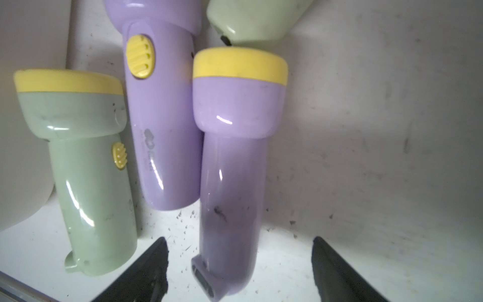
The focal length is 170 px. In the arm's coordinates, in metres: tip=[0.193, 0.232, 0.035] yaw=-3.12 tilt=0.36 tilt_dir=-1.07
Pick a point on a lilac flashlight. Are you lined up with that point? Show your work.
Lilac flashlight: at (233, 183)
Going straight down, the gripper lands at: (241, 246)
Offset right in the picture ≈ -0.003 m
Offset up in the picture ≈ 0.036 m
Picture right, in the arm's axes = (cos(yaw), sin(yaw)) = (cos(-3.12), sin(-3.12)) = (-1.000, -0.022)
Picture up, in the arm's axes = (-sin(yaw), cos(yaw)) = (0.022, -1.000)
Move = offset right × picture right + offset up × picture up = -0.003 × (-1.000, -0.022) + 0.036 × (0.022, -1.000) = (0.004, -0.036) m
Target = tip + move = (0.193, 0.232) + (0.004, -0.036) = (0.197, 0.196) m
Length of the move = √(0.004² + (-0.036)²) = 0.036 m
Lined up (within 0.02 m)? 0.036 ≥ 0.02, so no
